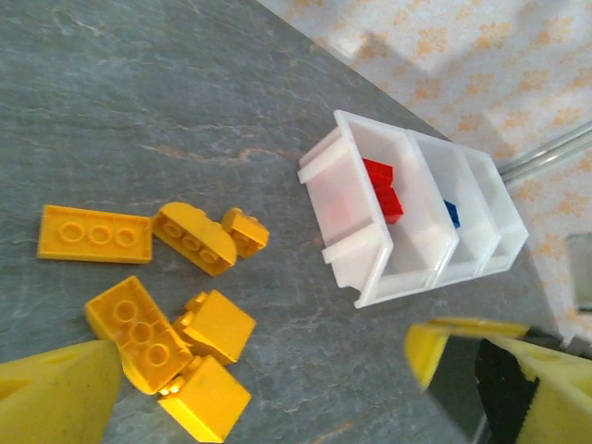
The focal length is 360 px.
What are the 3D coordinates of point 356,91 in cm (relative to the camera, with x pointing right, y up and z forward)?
(10.2, 20.6, 56.8)

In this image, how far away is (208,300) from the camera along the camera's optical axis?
0.782 feet

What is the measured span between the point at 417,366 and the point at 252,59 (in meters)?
0.376

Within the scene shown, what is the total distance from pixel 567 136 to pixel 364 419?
776 millimetres

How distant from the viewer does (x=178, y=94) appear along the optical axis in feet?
1.109

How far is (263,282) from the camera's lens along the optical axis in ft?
1.012

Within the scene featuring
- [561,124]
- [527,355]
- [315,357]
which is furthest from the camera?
[561,124]

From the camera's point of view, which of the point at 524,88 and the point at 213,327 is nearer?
the point at 213,327

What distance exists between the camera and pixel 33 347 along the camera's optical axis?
0.198 m

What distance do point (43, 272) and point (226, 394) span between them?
132mm

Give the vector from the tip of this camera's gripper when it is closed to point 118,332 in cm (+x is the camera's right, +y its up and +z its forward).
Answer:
(-10.1, -2.8, 11.4)

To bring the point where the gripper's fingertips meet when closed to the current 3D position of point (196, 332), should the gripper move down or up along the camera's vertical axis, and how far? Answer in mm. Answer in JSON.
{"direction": "down", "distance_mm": 33}

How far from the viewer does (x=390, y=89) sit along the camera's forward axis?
0.662 metres

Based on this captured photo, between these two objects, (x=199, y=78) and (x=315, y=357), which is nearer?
(x=315, y=357)

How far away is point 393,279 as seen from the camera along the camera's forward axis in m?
0.347

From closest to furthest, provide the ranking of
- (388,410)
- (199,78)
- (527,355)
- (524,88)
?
(527,355), (388,410), (199,78), (524,88)

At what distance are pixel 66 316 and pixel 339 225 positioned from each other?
236 mm

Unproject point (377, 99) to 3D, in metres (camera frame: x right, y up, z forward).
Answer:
(0.144, 0.205, 0.603)

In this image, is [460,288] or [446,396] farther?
[460,288]

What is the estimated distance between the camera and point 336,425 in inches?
11.54

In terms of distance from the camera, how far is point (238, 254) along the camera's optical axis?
0.304m

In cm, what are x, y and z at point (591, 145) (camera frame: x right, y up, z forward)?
(61.8, 15.9, 74.3)

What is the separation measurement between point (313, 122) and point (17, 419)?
43.0cm

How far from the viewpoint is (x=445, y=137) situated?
73.0cm

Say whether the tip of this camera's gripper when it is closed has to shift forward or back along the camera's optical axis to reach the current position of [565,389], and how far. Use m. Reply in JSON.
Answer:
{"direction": "back", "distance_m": 0.030}

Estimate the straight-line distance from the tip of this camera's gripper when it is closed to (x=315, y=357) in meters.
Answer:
0.231
